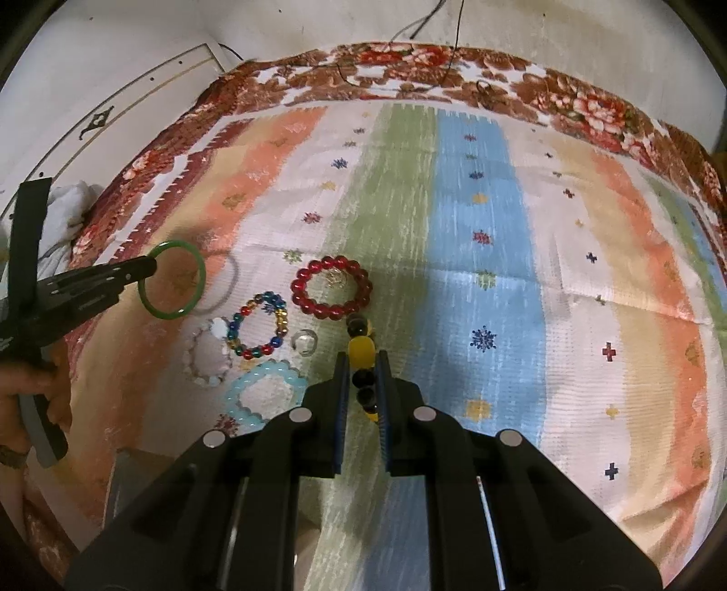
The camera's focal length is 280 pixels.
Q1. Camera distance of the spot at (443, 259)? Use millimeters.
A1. I'd estimate 262 mm.

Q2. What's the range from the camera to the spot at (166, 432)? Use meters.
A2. It's roughly 0.184 m from the lens.

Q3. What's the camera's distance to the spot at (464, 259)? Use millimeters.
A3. 260 mm, roughly.

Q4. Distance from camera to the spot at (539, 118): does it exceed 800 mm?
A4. no

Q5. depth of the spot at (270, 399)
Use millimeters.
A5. Around 204 mm.

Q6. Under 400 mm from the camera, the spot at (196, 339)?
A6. yes

